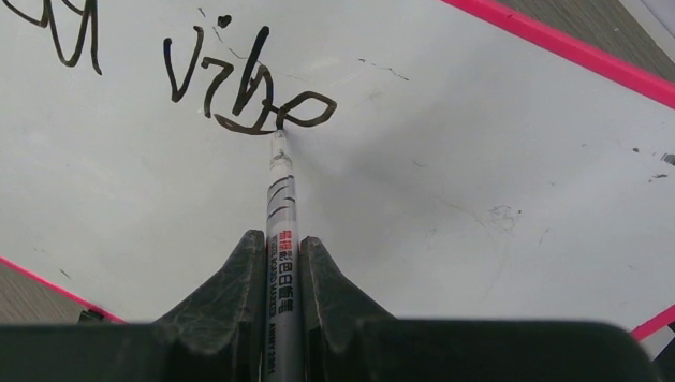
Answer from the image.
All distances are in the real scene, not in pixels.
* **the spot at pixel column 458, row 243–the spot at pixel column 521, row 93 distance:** 7.1 cm
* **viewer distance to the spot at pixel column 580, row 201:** 18.1 cm
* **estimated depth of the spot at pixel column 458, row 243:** 20.6 cm
